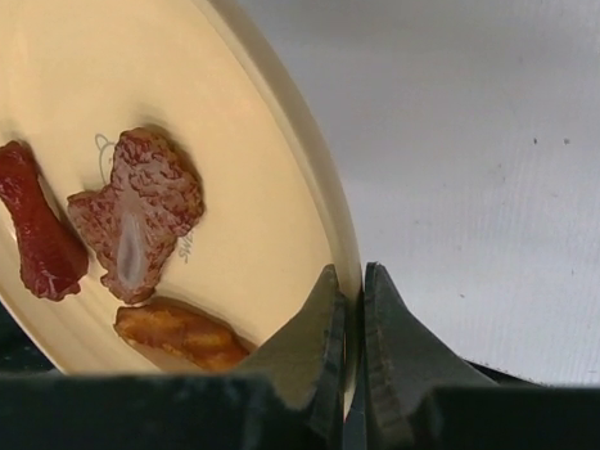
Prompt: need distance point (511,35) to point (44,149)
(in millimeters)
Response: 205

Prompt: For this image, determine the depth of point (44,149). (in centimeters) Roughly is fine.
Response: 21

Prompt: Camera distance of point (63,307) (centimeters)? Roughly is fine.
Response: 24

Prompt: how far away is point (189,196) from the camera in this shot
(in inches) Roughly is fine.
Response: 7

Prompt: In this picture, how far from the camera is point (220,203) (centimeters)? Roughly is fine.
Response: 17

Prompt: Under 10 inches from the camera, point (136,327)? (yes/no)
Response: yes

